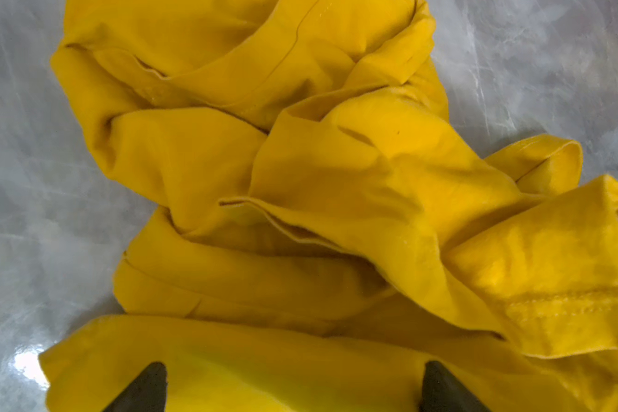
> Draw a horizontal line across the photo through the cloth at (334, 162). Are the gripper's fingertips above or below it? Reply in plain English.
The gripper's fingertips appear below the cloth at (334, 162) in the photo.
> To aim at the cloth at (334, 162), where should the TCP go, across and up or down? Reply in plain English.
Before approaching the cloth at (334, 162), the arm must first move 0.018 m right and 0.046 m up.
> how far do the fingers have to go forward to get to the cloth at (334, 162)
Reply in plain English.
The forward offset of the cloth at (334, 162) from the gripper's fingertips along the gripper's pointing direction is 0.057 m.
